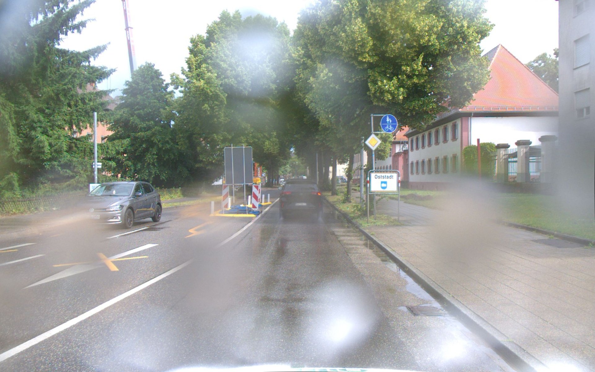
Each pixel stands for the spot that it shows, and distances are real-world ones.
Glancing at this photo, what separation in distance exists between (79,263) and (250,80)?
36311 millimetres

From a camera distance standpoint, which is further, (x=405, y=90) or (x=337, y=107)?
(x=337, y=107)

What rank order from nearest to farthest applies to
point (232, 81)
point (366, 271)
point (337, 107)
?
1. point (366, 271)
2. point (337, 107)
3. point (232, 81)

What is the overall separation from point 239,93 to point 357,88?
23577 mm

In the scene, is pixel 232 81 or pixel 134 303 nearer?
pixel 134 303

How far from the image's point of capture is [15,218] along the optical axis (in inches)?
763

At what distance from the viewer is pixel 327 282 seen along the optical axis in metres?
7.73

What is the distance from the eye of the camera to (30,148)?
2579cm

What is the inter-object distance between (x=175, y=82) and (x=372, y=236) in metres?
27.4

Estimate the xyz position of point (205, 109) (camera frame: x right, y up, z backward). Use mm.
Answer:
(-7002, 5087, -36339)

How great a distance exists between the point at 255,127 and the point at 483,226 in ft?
115

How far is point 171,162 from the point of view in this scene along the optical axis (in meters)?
49.1

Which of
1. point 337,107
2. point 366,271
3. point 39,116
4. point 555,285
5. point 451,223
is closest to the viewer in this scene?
point 555,285

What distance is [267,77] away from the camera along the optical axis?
3940 centimetres

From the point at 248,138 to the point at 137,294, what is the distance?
109ft

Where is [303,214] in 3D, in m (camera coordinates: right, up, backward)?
(0.05, -1.14, -19.22)

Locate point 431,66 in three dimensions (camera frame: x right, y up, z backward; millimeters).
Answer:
(5041, 4338, -19537)

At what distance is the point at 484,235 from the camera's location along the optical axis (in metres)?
12.7

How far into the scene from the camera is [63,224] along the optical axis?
647 inches

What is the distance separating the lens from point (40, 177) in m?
27.5

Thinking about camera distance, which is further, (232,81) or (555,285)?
(232,81)

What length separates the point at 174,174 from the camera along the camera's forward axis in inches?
1978

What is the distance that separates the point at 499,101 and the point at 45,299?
4670 cm
